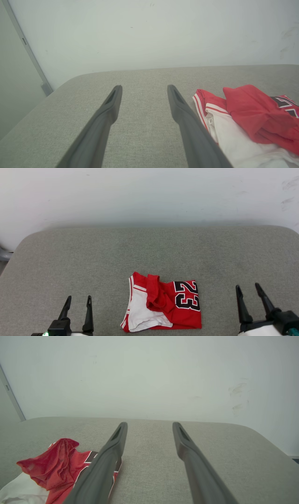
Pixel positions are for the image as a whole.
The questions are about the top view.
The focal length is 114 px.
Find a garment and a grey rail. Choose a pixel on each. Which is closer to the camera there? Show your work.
Garment: at (252, 116), depth: about 17.5 cm
Grey rail: at (28, 51), depth: about 62.8 cm
Comparison: 17.5 < 62.8
Closer: garment
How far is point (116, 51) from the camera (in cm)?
64.1
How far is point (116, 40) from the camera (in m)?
0.611
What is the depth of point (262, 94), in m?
0.193
